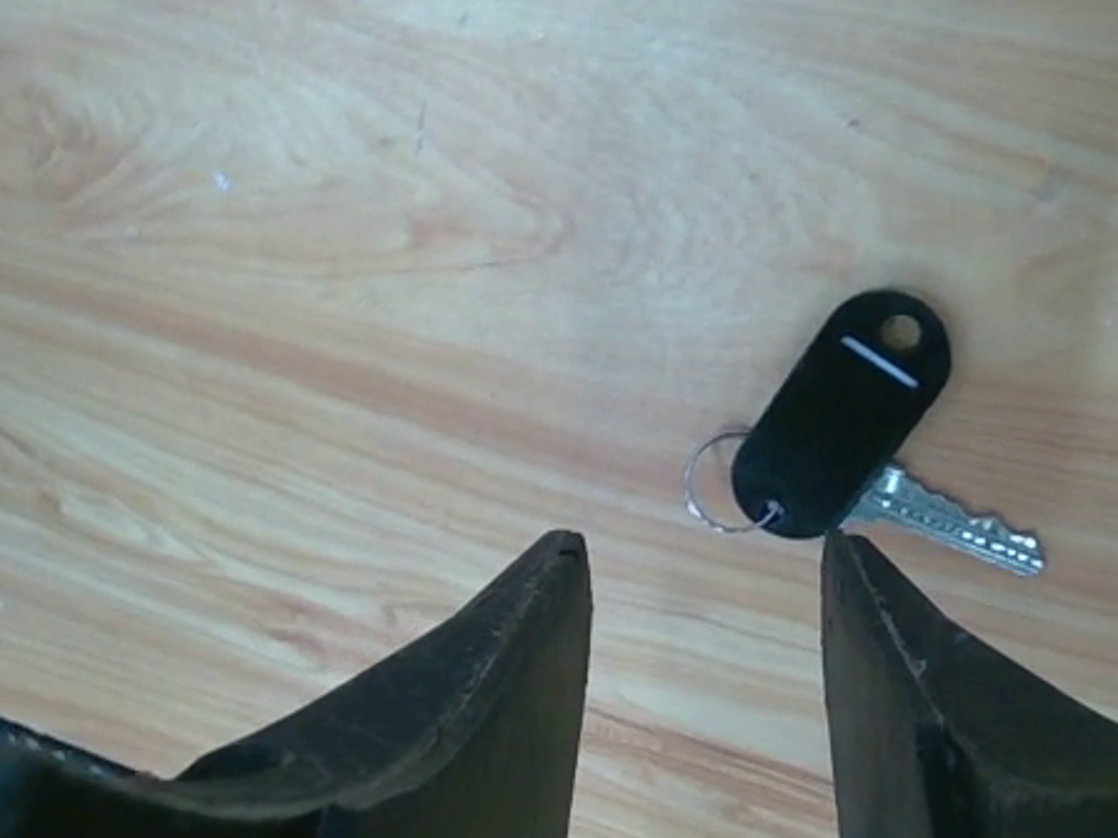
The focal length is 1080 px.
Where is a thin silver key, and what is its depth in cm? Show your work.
Pixel: (896, 504)
Edge pixels: (865, 492), (1038, 542)
Size in pixels = √((1038 - 865)² + (542 - 492)²) = 180 px
True size ≈ 3.0 cm
Distance = focal length × true size / size in pixels = 1080 × 3.0 / 180 = 18.0 cm
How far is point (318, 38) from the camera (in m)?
0.191
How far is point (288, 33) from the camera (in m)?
0.192
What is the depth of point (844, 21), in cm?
16.3
